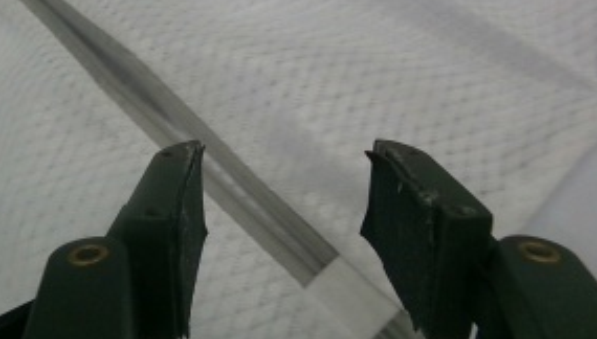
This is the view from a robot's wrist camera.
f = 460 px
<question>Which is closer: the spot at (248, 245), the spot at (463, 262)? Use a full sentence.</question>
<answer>Looking at the spot at (248, 245) and the spot at (463, 262), the camera sits closer to the spot at (463, 262).</answer>
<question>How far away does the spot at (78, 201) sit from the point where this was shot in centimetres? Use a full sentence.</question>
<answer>In this image, the depth of the spot at (78, 201) is roughly 16.4 centimetres.</answer>
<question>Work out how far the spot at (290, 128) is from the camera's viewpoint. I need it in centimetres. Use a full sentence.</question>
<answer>The depth of the spot at (290, 128) is 16.9 centimetres.</answer>
